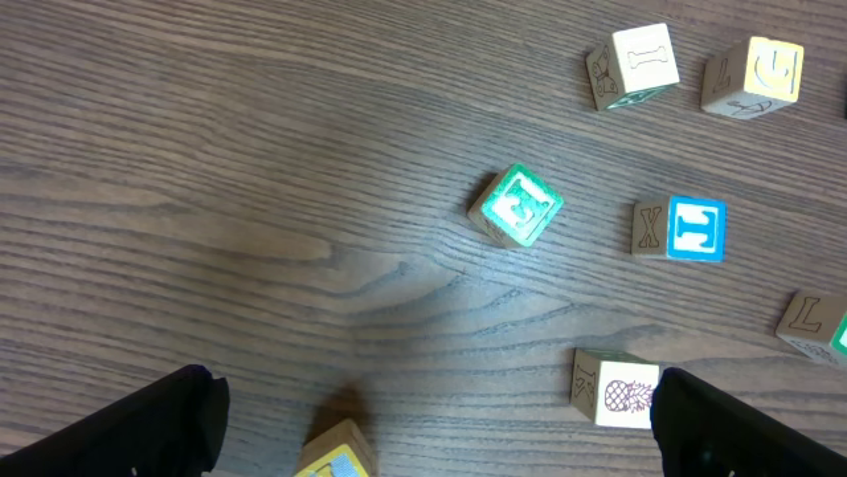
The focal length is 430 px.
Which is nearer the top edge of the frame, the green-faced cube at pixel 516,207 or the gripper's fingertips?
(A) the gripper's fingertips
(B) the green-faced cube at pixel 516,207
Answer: B
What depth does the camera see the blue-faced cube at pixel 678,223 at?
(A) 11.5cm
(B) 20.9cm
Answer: B
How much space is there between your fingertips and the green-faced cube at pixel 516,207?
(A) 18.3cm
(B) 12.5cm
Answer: B
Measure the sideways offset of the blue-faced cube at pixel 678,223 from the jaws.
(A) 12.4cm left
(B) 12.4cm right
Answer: B
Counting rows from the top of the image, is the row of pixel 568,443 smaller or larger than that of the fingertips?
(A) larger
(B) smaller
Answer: A
